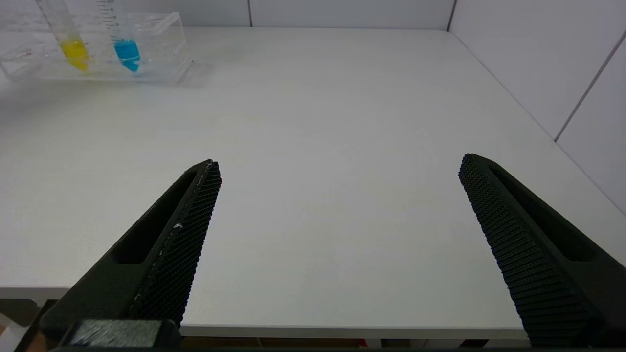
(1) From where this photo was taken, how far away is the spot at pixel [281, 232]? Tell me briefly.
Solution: Roughly 29.2cm from the viewpoint.
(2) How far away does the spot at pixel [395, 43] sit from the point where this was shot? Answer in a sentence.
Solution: That's 64.9cm.
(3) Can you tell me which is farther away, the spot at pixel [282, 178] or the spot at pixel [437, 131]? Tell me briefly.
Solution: The spot at pixel [437, 131], I'd say.
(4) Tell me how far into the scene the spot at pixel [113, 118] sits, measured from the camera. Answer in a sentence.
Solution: The camera is 43.4cm from the spot at pixel [113, 118].
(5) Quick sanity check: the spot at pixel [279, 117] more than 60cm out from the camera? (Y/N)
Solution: N
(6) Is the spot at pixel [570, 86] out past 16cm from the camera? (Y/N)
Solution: Y
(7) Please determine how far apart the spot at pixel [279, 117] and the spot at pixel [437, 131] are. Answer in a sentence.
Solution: It comes to 21.2cm.
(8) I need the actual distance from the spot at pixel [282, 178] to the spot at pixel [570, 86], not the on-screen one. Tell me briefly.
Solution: 35.8cm or so.
